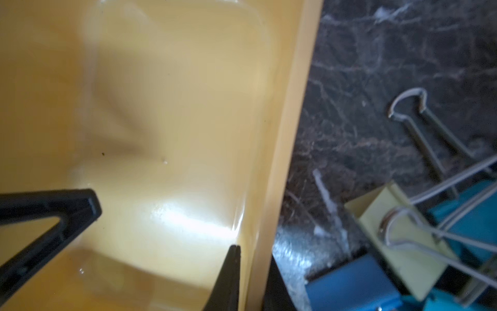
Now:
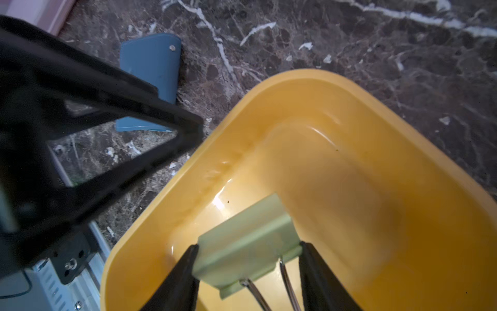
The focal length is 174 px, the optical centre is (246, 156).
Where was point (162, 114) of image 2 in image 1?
moved
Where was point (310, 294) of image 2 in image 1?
on the gripper
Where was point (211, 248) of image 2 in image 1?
moved
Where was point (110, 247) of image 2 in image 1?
out of view
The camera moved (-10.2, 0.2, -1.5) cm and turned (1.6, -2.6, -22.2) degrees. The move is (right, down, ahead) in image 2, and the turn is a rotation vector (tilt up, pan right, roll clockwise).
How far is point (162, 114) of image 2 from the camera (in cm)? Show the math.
Match in image 1: it moved, so can't triangulate
Depth ~ 7.5 cm
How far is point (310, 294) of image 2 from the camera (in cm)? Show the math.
Match in image 1: it moves with the camera, so can't triangulate
Depth ~ 8.0 cm
